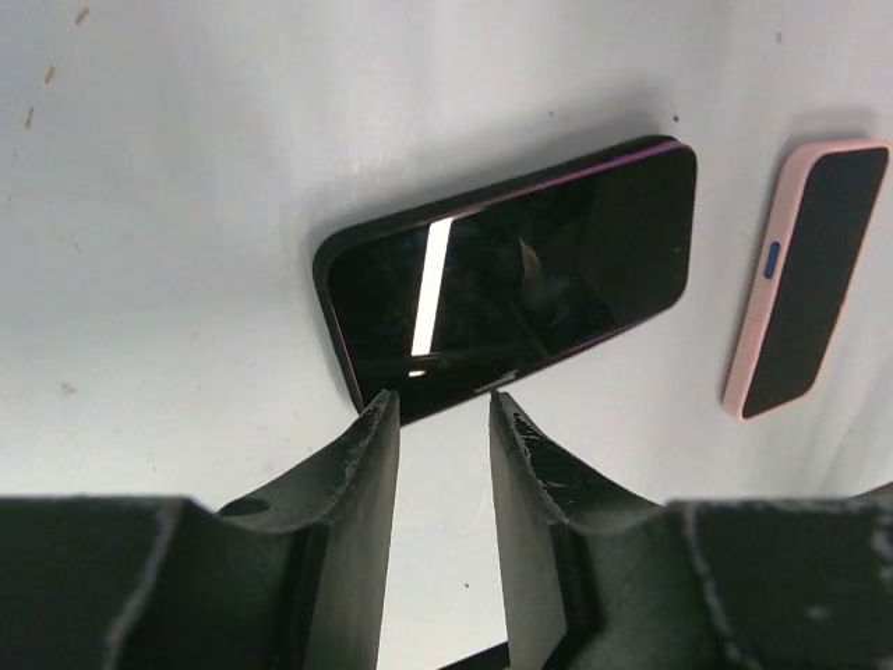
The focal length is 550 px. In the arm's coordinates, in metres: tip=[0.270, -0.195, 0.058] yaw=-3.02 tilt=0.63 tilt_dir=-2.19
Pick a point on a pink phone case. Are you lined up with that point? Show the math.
Pink phone case: pixel (801, 161)
Spot straight below the gripper: (385, 341)
Error right in the picture ≈ 0.203 m
Error up in the picture ≈ 0.049 m
Picture right, in the arm's axes = (cos(yaw), sin(yaw)) = (cos(-3.02), sin(-3.02)) = (-0.993, -0.121)
Picture up, in the arm's axes = (-sin(yaw), cos(yaw)) = (0.121, -0.993)
Move = error right × picture right + error up × picture up = 0.203 × (-0.993, -0.121) + 0.049 × (0.121, -0.993) = (-0.196, -0.073) m
Target = tip + move = (0.270, -0.195) + (-0.196, -0.073) = (0.074, -0.268) m
Length of the move = √((-0.196)² + (-0.073)²) = 0.209 m
Lined up (within 0.02 m)? 0.209 ≥ 0.02, so no
